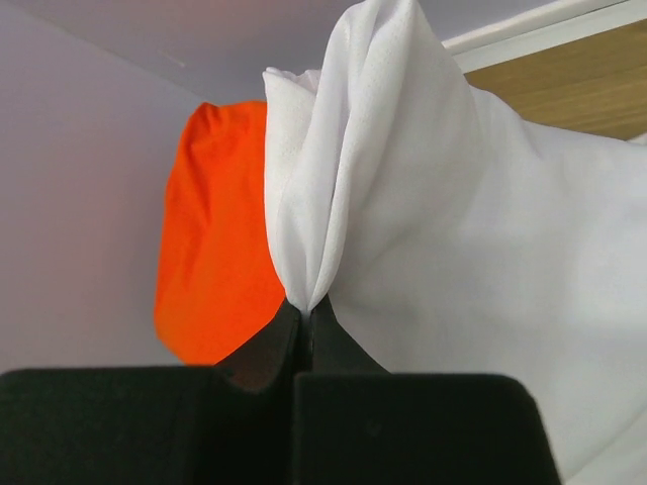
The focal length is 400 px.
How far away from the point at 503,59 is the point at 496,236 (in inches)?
6.57

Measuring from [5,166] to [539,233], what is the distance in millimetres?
403

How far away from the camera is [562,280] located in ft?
0.561

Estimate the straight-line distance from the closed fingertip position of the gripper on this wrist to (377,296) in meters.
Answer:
0.026

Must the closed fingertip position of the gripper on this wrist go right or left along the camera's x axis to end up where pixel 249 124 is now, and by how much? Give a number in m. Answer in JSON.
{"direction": "left", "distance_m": 0.054}

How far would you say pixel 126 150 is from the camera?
15.80 inches

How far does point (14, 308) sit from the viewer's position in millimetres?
338

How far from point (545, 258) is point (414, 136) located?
0.283 ft

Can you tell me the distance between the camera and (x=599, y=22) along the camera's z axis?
232 millimetres

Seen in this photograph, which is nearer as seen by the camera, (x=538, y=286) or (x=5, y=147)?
(x=538, y=286)

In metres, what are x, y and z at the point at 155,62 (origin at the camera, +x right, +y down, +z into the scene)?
(-0.171, -0.185, 0.391)

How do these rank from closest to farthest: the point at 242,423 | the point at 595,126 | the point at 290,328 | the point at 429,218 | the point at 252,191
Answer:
1. the point at 242,423
2. the point at 290,328
3. the point at 429,218
4. the point at 595,126
5. the point at 252,191

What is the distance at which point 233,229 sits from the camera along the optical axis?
0.293 m

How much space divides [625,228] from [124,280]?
0.411 meters

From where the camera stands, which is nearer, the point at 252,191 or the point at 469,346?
the point at 469,346

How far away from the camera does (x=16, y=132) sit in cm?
33.5

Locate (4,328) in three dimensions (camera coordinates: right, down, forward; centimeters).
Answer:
(-27.4, 6.9, 33.3)

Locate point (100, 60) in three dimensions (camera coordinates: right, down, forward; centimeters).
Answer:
(-21.9, -18.2, 38.0)

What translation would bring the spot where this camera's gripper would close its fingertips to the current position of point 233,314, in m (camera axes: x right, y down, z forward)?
(-0.058, 0.028, 0.123)

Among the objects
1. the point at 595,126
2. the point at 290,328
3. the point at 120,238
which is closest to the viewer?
the point at 290,328

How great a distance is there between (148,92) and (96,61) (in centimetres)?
5.2

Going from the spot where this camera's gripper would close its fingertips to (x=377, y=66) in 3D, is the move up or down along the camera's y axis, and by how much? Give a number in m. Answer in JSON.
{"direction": "up", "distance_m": 0.075}

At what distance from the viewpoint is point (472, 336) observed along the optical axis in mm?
160

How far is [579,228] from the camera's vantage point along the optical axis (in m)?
0.177

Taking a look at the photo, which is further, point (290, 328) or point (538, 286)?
point (538, 286)

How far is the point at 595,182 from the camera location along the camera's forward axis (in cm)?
18.3

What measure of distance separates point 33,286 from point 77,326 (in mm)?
53
